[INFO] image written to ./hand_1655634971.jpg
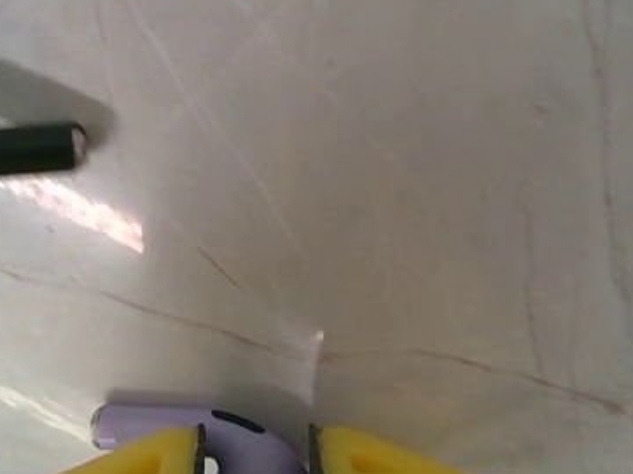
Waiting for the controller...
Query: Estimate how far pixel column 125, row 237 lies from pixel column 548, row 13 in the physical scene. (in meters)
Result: 0.055
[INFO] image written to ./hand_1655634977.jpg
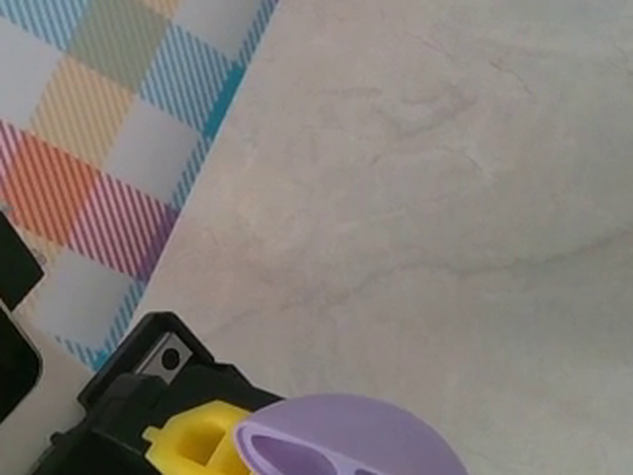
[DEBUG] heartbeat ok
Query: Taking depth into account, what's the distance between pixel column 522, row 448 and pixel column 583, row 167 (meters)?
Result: 0.155
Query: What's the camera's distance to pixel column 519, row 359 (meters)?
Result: 0.414
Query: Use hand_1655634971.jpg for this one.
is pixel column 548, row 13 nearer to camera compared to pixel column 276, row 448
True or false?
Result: True
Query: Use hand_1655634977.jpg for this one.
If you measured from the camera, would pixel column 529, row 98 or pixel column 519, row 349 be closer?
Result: pixel column 519, row 349
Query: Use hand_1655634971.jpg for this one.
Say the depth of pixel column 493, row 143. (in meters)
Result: 0.077
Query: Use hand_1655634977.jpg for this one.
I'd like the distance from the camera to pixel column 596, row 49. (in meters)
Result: 0.463
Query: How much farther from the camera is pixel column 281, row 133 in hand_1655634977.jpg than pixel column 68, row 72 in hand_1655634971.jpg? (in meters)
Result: 0.606
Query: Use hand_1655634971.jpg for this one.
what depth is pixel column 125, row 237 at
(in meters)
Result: 0.085
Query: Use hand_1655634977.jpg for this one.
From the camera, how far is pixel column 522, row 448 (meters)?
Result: 0.391
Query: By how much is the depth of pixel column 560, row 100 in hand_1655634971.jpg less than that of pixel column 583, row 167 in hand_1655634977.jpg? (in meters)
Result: 0.362
